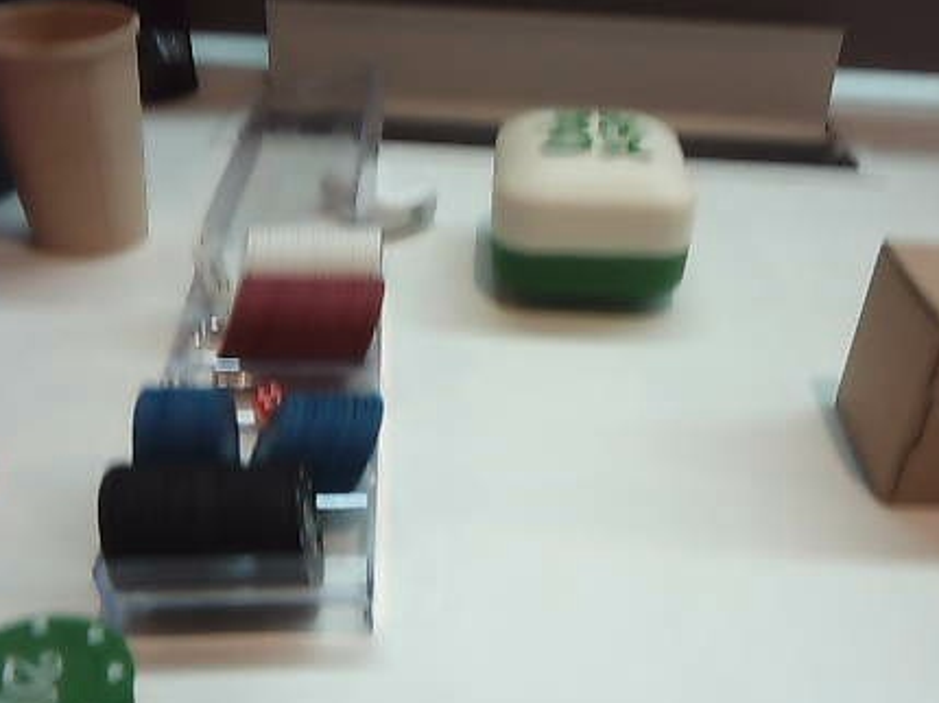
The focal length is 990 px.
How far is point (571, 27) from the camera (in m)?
0.632
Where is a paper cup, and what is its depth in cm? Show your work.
Position in the image: (57, 112)
Edges: (46, 2), (59, 254)
Span in the image = sqrt((59 - 46)**2 + (254 - 2)**2) = 252 px
Actual span ~ 11.1 cm
Depth = focal length * actual span / span in the image = 990 * 11.1 / 252 = 43.6 cm
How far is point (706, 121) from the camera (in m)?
0.653
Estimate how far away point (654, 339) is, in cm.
42.4
